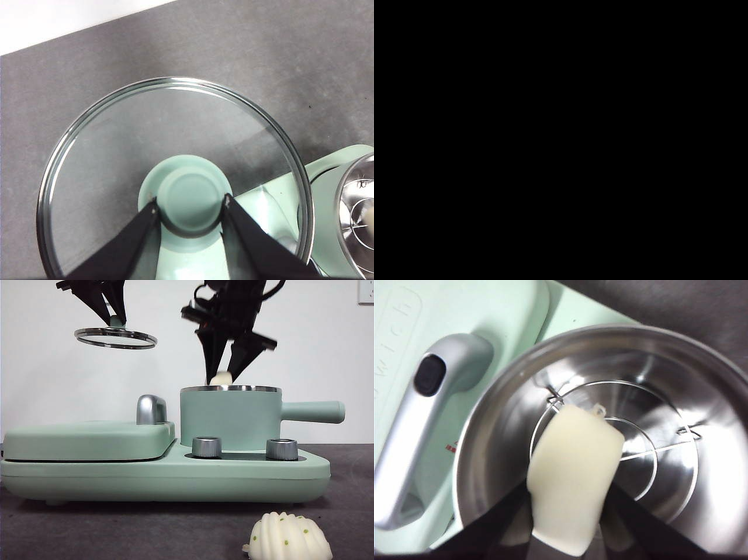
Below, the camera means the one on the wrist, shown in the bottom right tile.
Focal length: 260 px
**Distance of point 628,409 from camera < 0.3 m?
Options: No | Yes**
Yes

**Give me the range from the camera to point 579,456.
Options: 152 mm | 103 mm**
103 mm

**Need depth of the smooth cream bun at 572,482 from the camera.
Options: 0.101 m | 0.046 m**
0.101 m

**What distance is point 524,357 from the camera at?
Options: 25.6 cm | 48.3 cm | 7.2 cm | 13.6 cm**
13.6 cm

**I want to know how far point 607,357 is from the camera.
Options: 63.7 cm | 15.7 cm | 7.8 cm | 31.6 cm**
15.7 cm

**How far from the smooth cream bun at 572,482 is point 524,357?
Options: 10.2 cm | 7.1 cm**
7.1 cm

